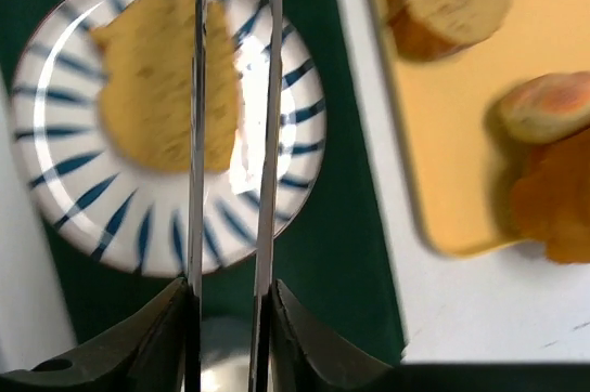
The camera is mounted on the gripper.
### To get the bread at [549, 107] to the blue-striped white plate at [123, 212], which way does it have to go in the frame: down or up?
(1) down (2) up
(1) down

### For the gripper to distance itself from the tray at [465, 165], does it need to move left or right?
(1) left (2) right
(1) left

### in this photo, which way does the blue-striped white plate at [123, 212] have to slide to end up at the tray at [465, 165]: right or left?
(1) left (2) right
(2) right

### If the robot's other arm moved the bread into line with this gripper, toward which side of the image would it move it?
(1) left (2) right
(1) left

